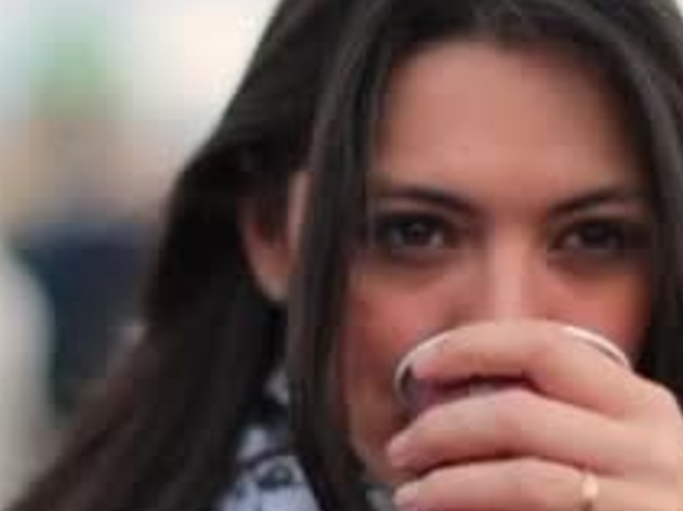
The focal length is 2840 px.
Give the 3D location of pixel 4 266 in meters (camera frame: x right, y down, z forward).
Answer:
(-1.20, 0.04, 10.09)

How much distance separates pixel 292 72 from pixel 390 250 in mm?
232

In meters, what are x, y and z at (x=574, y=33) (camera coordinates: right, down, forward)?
(0.16, -0.15, 1.98)

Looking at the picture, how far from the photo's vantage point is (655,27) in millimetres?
1998

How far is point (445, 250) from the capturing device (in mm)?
1958

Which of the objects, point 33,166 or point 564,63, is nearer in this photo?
point 564,63

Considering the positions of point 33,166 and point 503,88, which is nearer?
point 503,88

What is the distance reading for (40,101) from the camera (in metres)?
11.6

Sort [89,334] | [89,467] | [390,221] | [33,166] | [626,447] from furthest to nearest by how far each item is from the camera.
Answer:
[33,166] → [89,334] → [89,467] → [390,221] → [626,447]

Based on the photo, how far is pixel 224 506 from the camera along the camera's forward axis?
2.24 metres

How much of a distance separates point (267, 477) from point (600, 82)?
0.44 meters

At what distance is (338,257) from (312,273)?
2 centimetres

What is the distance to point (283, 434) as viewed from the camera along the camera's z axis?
88.0 inches

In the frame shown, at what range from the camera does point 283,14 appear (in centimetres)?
216

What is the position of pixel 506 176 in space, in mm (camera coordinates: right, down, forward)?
(112, -54, 1933)

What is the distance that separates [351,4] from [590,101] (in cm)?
21

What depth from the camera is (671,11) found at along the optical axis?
203 centimetres

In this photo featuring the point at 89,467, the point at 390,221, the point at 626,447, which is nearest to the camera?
the point at 626,447

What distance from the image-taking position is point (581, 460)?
1665mm

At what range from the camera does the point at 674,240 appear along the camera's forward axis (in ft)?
6.40

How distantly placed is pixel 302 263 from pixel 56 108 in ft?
30.6

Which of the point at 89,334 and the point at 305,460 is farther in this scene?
the point at 89,334

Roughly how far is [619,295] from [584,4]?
0.21 meters
